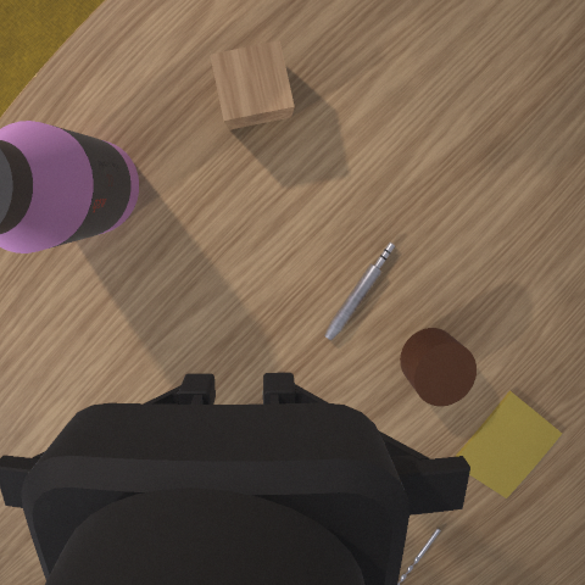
(1) Say the move that gets the fingers lined up with the cube seen at (x=252, y=84). Round it. Reply in plain English.
Solution: 0.00 m to the right and 0.11 m up to line up with the cube seen at (x=252, y=84).
(2) Which way is the bottle from the gripper, left or right? Tell me briefly.
Solution: The answer is left.
(3) wrist camera vertical offset from the gripper axis to the drill bit
Round it. Tell me briefly.
Solution: Estimate: 0.15 m down.
